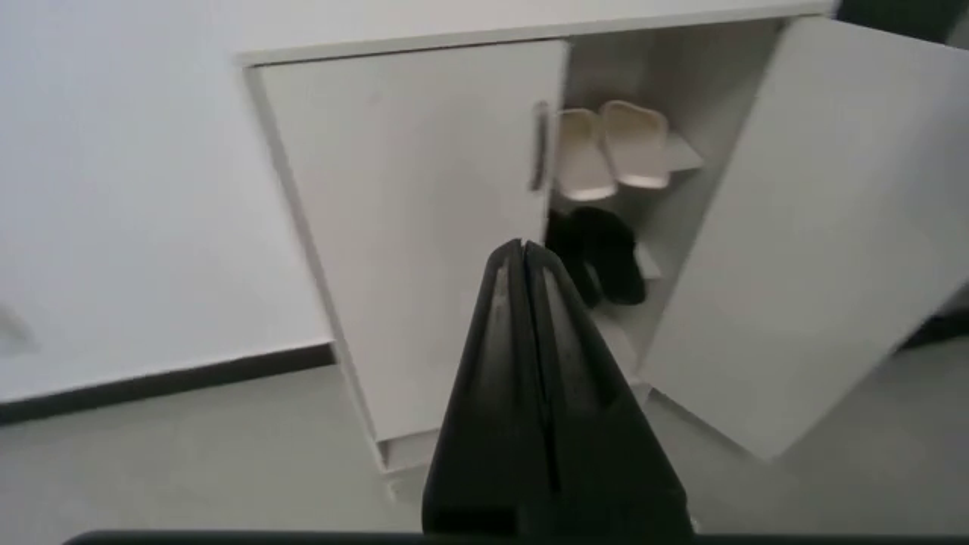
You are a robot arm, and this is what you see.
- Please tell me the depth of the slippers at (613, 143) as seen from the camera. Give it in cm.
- 57.1 cm
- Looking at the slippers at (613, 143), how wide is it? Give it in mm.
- 78 mm
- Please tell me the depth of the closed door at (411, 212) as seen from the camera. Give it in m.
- 0.448 m
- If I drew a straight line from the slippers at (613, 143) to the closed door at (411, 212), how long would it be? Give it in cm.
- 26.7 cm
